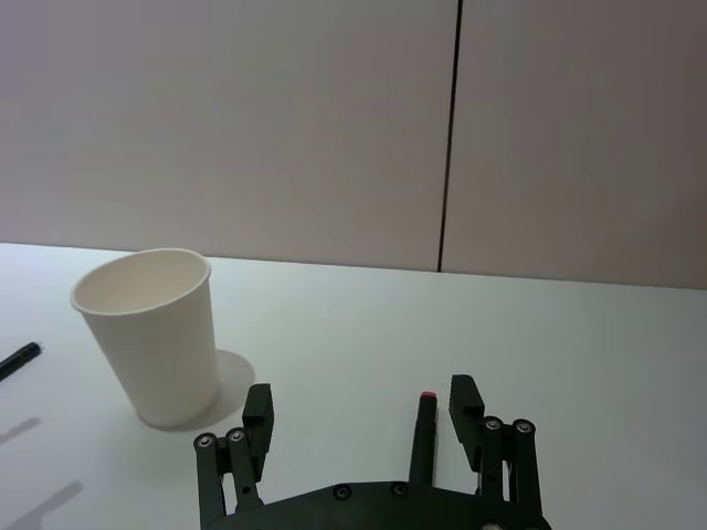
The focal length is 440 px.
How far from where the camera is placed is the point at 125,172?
1.718 feet

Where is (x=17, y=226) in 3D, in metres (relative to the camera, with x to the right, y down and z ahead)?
(-0.451, -0.052, 0.583)

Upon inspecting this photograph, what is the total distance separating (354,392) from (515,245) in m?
0.252

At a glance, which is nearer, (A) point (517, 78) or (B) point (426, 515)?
(B) point (426, 515)

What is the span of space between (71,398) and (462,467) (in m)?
0.319

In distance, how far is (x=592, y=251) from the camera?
1.536 feet

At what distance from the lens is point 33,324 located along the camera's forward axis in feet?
1.465

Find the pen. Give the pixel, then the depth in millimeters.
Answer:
(425,424), 310 millimeters

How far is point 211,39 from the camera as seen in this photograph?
42.9 cm

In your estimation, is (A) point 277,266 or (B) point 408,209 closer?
(B) point 408,209

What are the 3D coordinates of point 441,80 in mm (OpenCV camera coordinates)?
(86, -177, 412)

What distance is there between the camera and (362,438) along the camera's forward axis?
32.2 centimetres

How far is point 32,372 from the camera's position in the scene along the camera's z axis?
1.263ft

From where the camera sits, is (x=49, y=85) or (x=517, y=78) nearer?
(x=517, y=78)

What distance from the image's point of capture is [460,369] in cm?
38.0

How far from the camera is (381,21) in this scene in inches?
15.59

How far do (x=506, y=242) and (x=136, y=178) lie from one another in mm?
442

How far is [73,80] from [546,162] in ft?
1.679
